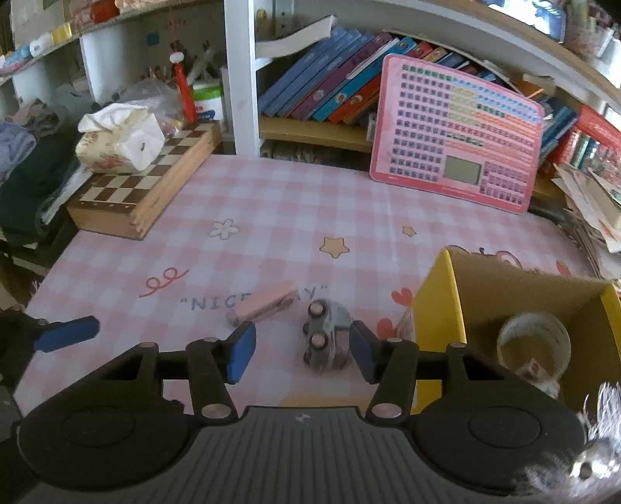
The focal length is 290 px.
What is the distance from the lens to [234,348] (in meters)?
0.100

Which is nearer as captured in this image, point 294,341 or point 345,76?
point 294,341

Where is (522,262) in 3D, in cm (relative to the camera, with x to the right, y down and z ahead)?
(33.4, 0.5, 34.0)

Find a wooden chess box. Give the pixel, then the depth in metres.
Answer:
[143, 194], 0.331 metres

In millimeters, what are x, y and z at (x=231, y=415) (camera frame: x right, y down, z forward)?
(-14, 33, 53)

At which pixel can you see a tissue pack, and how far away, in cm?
(120, 144), 31.1 cm

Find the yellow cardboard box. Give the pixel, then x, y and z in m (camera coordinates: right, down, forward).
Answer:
[438,310], at (0.095, 0.035, 0.180)

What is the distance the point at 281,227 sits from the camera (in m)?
0.364

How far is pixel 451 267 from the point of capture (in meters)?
0.175

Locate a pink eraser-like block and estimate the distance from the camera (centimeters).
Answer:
(265, 302), 26.4 centimeters

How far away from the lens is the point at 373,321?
0.279 metres

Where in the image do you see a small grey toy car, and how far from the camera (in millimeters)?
(326, 337), 223 millimeters

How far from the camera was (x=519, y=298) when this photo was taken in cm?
20.6

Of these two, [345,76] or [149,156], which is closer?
[149,156]

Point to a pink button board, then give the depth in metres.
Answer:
(458, 136), 0.386 metres

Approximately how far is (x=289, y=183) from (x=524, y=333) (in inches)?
14.84

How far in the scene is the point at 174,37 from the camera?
544 mm

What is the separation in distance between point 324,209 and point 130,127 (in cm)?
30.3

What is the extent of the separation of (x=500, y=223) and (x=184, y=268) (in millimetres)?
478

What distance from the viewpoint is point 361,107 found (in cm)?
45.1

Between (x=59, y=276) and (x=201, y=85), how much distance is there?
1.394 feet

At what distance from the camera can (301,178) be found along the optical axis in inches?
17.21

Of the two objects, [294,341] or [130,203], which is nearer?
[294,341]
